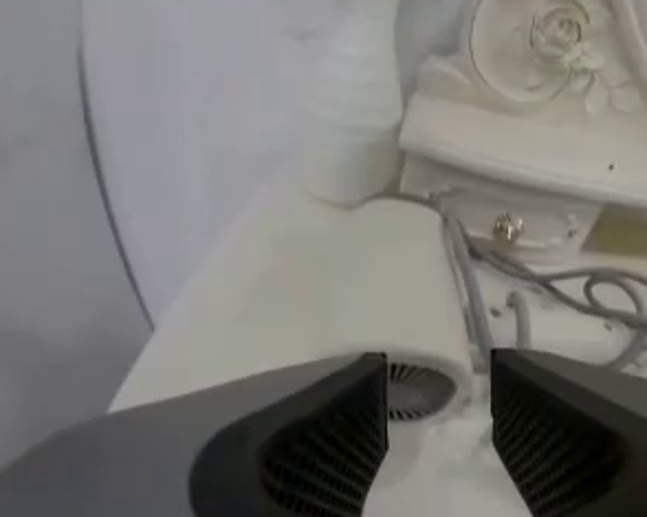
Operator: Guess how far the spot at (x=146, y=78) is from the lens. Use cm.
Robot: 39.9 cm.
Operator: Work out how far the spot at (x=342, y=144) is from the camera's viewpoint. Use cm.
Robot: 24.6 cm.
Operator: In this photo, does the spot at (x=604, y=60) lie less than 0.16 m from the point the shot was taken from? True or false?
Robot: False.
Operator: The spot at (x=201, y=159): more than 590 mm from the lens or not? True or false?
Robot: False.
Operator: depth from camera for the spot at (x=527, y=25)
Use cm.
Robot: 20.5 cm.
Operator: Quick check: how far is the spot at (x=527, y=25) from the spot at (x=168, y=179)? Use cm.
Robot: 49.6 cm.
